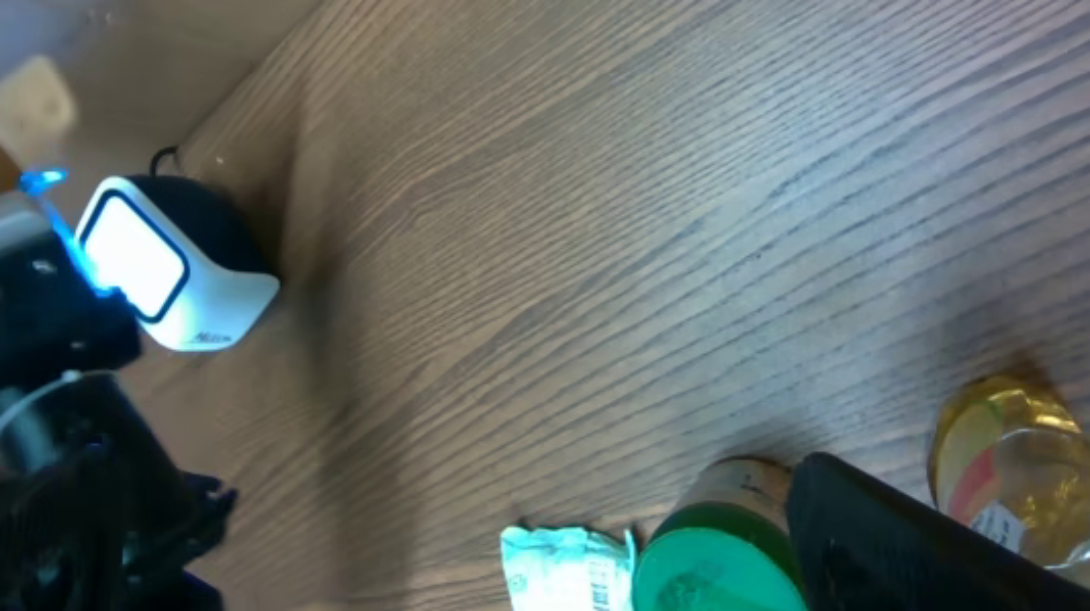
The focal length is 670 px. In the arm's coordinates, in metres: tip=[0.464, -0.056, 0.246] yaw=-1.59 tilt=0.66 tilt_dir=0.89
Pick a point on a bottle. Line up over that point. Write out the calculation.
Bottle: pixel (1025, 483)
Going straight down, the gripper lands at: (759, 301)
Error right in the picture: about 0.088 m
Error up in the picture: about -0.041 m
Picture right, in the arm's axes = (cos(yaw), sin(yaw)) = (cos(-1.59), sin(-1.59)) = (-0.019, -1.000)
Picture up, in the arm's axes = (-sin(yaw), cos(yaw)) = (1.000, -0.019)
Move = error right * picture right + error up * picture up = 0.088 * (-0.019, -1.000) + (-0.041) * (1.000, -0.019) = (-0.043, -0.087) m
Target = tip + move = (0.464, -0.056) + (-0.043, -0.087) = (0.421, -0.143) m
Length of the move = sqrt((-0.043)^2 + (-0.087)^2) = 0.097 m
Lined up before the move (within 0.02 m)? 0.097 >= 0.02, so no
